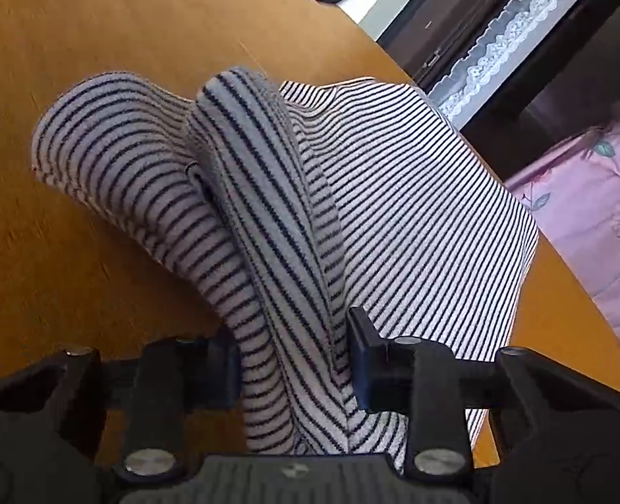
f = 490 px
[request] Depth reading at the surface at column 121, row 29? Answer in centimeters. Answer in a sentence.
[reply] The estimated depth of the surface at column 121, row 29 from the camera is 26.3 cm.
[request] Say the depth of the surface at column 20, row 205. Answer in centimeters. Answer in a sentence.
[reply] Relative to the camera, the surface at column 20, row 205 sits at a depth of 15.7 cm.
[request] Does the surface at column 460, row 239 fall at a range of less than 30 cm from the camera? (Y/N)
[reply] Y
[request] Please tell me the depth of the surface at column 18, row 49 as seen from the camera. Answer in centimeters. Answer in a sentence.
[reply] From the viewpoint of this photo, the surface at column 18, row 49 is 20.1 cm away.
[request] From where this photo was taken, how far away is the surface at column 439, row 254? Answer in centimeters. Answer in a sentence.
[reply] The depth of the surface at column 439, row 254 is 23.5 cm.
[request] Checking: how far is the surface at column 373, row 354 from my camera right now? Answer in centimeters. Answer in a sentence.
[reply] Looking through the camera, the surface at column 373, row 354 is about 10.8 cm away.
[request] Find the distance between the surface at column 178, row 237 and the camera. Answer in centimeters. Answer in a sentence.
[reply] The camera depth at the surface at column 178, row 237 is 13.2 cm.
